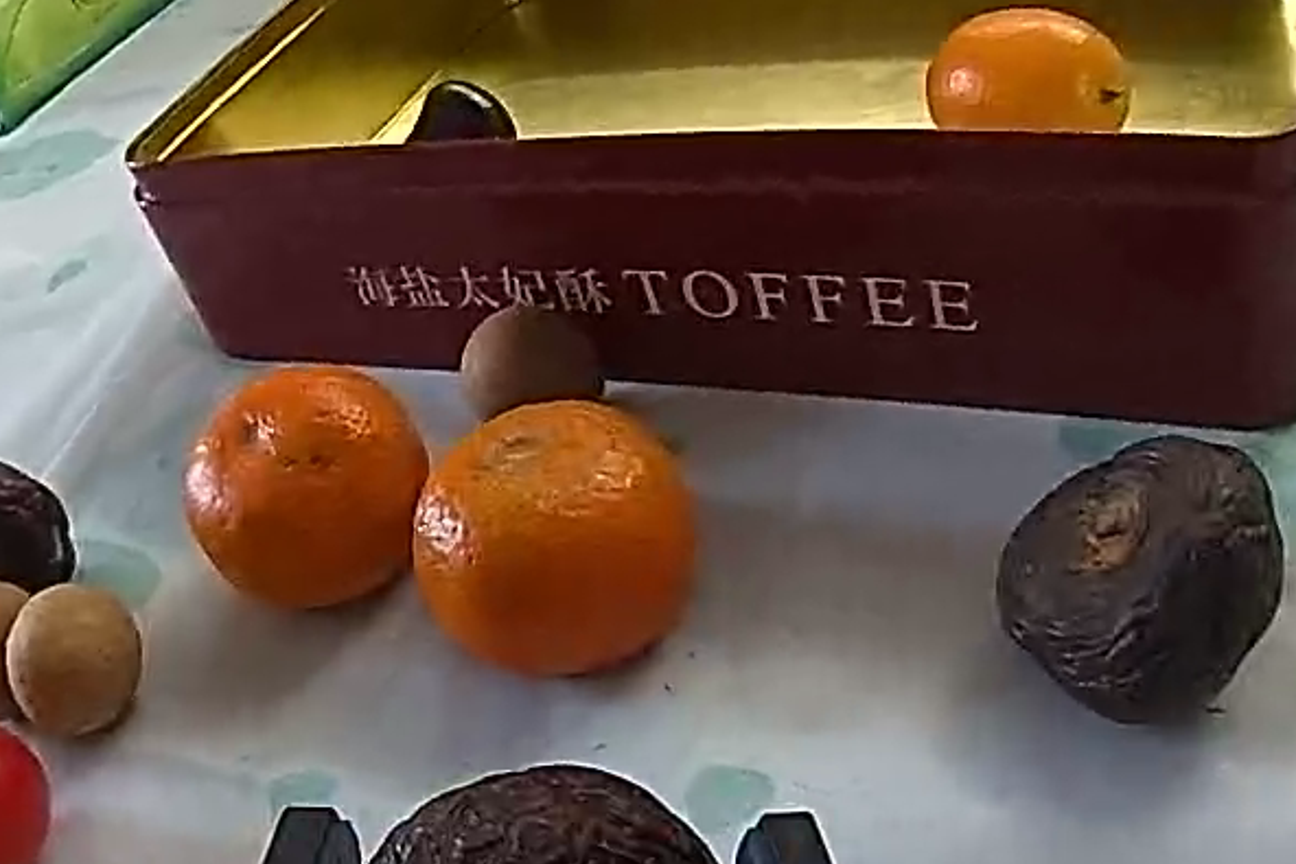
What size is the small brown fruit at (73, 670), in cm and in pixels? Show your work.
Physical span ~ 2.6 cm
Edges: (73, 585), (73, 736)
Span in pixels = 736 - 585 = 151 px
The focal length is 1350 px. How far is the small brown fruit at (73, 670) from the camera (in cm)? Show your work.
Depth = focal length * physical span / span in pixels = 1350 * 2.6 / 151 = 23.2 cm
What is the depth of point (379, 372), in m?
0.276
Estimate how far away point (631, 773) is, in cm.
18.3
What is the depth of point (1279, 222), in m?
0.167
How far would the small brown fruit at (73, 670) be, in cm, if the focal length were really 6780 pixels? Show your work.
Depth = focal length * physical span / span in pixels = 6780 * 2.6 / 151 = 116.7 cm
